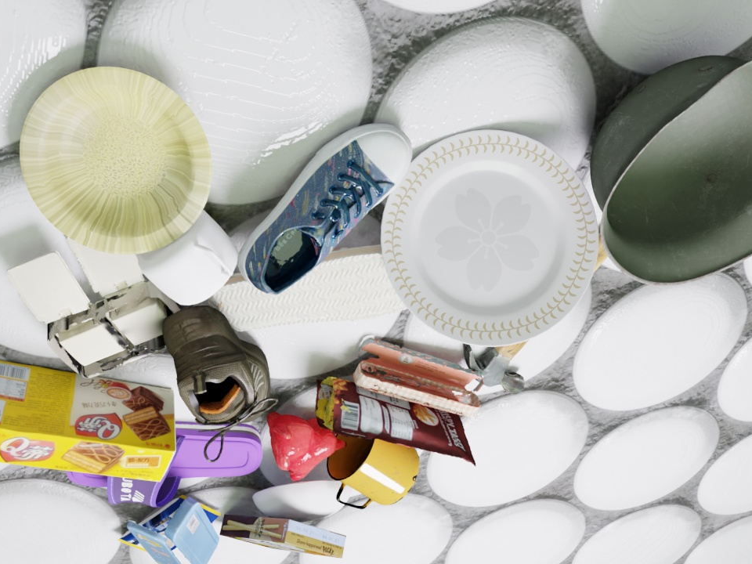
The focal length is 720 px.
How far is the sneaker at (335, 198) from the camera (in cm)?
76.3
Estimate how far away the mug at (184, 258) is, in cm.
76.8
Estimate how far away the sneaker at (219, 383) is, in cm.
86.2
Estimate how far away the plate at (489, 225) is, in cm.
80.6
